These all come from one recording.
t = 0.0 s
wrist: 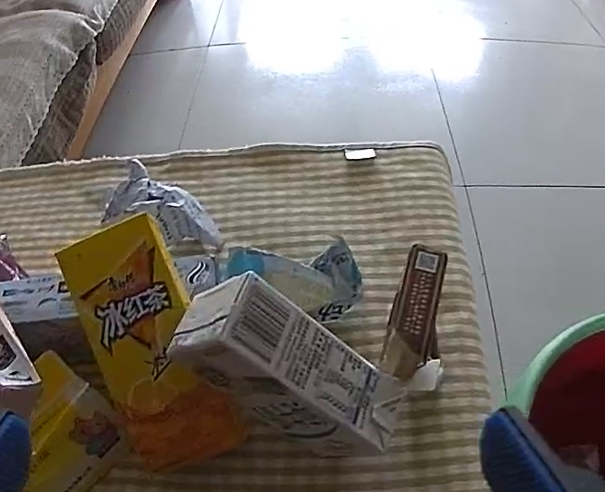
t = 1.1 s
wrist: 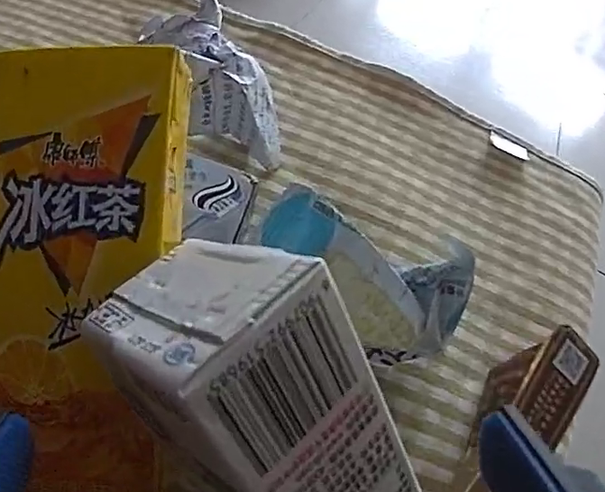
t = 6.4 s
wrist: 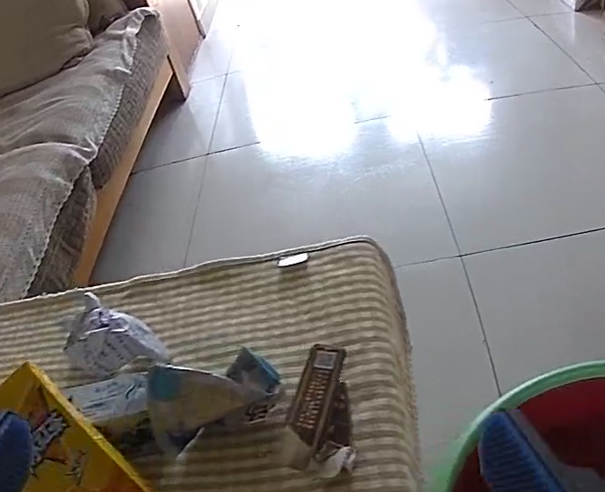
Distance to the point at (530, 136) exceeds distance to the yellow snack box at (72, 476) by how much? 1012 mm.
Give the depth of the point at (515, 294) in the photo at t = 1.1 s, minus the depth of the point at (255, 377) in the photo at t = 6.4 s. -113 mm.
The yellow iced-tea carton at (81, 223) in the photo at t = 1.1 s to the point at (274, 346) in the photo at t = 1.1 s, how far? 70 mm.
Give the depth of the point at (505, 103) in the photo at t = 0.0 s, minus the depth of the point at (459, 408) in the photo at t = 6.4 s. 395 mm.
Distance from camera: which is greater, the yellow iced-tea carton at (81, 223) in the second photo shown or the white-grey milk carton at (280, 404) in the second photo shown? The yellow iced-tea carton.
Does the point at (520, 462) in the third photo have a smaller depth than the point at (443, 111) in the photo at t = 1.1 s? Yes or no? Yes.
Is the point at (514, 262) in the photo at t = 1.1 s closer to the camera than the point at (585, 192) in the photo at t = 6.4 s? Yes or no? Yes.
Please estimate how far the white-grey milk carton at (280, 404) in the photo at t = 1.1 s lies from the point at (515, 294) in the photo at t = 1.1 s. 182 mm.
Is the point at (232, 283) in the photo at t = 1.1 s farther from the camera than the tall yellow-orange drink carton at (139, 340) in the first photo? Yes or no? No.
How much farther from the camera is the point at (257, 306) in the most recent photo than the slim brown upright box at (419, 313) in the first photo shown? 163 mm.
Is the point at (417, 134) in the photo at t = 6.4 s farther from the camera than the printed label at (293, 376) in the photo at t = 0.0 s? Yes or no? Yes.
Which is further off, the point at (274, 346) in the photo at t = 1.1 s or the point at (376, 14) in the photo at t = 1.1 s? The point at (376, 14) in the photo at t = 1.1 s.
